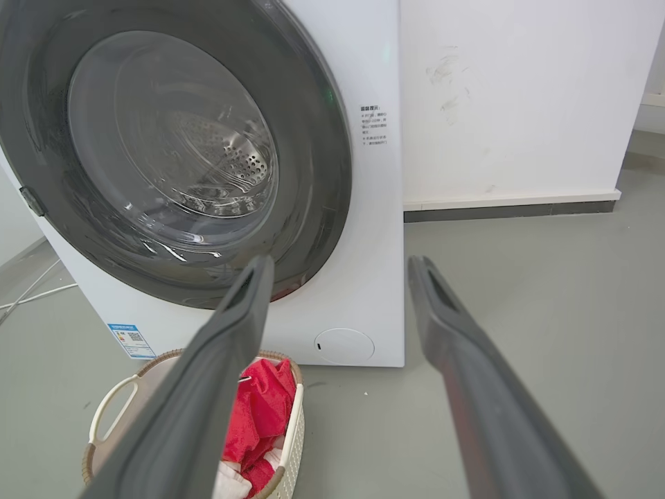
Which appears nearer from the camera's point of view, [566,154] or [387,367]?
[387,367]

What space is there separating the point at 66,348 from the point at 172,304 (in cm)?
48.2

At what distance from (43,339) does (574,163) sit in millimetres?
1577

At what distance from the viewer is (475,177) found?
3.404 feet

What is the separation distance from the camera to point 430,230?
3.609 feet

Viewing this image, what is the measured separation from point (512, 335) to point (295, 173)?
0.598 meters

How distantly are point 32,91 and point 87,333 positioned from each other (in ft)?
2.334

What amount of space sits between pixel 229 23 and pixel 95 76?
22.9cm

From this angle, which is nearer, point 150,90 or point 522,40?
point 150,90

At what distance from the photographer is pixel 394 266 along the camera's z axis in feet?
1.723

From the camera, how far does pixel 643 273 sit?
817 millimetres

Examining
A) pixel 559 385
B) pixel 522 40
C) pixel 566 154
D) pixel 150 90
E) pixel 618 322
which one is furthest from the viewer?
pixel 566 154

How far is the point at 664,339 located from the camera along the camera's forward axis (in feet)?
2.178

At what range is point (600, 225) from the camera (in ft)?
3.264

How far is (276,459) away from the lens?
532 millimetres

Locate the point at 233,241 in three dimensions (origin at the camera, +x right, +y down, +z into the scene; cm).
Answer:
(-15.8, -1.3, 54.3)

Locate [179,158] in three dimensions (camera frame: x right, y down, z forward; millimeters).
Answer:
(-234, -139, 517)

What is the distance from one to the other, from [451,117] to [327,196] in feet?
2.286

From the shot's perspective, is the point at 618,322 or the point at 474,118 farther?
the point at 474,118

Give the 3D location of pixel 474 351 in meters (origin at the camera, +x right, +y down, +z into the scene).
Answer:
(0.031, 0.023, 0.076)

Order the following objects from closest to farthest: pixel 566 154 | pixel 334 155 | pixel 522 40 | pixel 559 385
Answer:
pixel 334 155 < pixel 559 385 < pixel 522 40 < pixel 566 154

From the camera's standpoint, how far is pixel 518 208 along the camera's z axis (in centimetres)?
107.1

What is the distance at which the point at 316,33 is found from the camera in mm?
358
